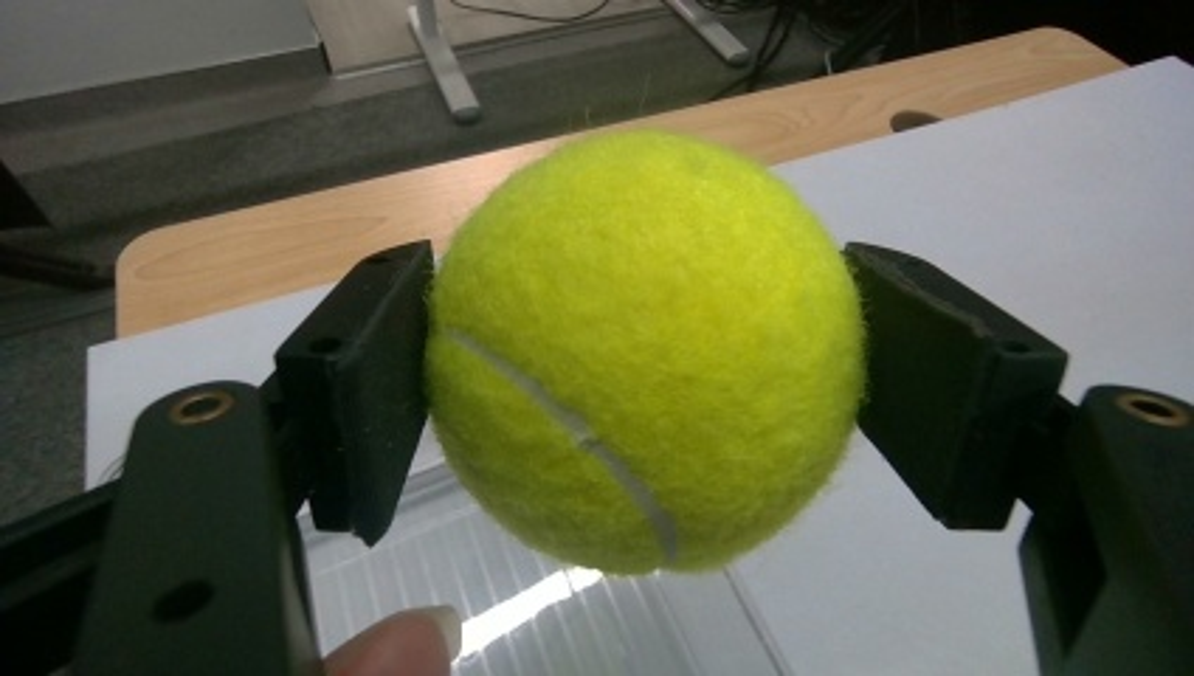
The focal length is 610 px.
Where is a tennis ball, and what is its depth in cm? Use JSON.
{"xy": [643, 342], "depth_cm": 7.9}
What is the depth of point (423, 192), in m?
0.395
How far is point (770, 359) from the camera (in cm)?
8.1
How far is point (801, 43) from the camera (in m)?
1.757
